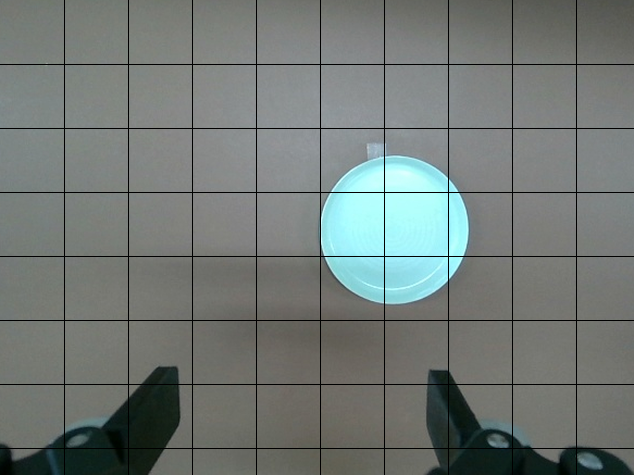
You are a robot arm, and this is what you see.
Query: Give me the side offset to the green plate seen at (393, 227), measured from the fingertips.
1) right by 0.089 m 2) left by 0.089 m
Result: 1) right by 0.089 m
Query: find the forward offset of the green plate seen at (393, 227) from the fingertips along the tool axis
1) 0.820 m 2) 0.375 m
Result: 2) 0.375 m
